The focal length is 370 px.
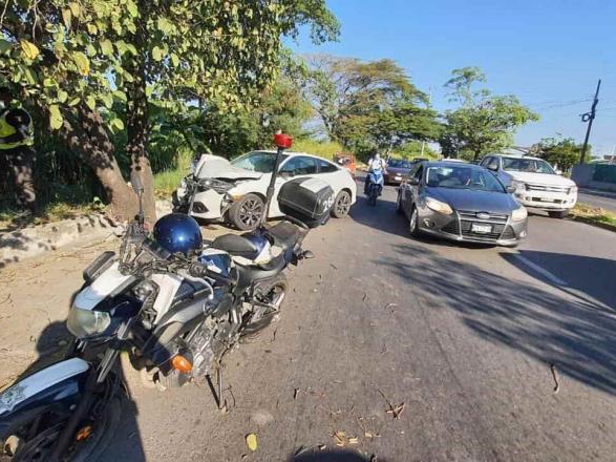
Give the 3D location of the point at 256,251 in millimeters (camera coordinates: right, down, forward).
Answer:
(-429, 169, 3063)

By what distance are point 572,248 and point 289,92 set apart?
39.1ft

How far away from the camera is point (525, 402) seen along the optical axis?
2.76 m

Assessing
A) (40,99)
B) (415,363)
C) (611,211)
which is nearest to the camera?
(415,363)

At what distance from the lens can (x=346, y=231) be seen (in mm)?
7672

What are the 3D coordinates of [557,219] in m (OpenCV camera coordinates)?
(6.74, -0.30, 10.60)

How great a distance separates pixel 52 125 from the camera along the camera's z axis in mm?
2536

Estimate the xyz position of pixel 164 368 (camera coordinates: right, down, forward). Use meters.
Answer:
(-0.84, 0.79, 2.12)

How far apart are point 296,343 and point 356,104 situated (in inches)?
1603

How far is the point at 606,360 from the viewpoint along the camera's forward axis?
11.0 feet

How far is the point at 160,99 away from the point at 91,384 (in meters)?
4.29

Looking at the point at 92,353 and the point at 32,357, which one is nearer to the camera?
the point at 92,353

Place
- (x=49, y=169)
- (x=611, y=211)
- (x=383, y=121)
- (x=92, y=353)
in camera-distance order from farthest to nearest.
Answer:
1. (x=383, y=121)
2. (x=611, y=211)
3. (x=49, y=169)
4. (x=92, y=353)

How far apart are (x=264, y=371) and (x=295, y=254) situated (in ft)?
4.22

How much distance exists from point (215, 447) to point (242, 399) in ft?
1.43

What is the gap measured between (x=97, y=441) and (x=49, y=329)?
1.54m

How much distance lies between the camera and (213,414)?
7.94 ft

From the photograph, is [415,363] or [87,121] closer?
[415,363]

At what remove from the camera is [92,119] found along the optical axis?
5.14 metres

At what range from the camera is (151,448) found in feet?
6.93

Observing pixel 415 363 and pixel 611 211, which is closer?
pixel 415 363

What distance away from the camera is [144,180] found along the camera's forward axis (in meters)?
6.48

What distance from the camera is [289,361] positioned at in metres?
3.07
